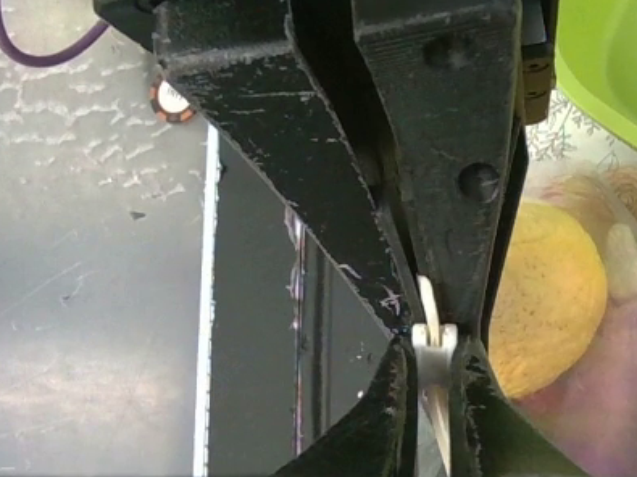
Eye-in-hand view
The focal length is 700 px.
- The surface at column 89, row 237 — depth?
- around 49.7 centimeters
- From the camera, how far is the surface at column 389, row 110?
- around 10.9 centimeters
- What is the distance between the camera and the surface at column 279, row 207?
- around 44.5 centimeters
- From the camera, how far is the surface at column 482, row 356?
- around 12.7 centimeters
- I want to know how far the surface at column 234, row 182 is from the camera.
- around 46.0 centimeters
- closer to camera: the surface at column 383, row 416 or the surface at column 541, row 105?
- the surface at column 383, row 416
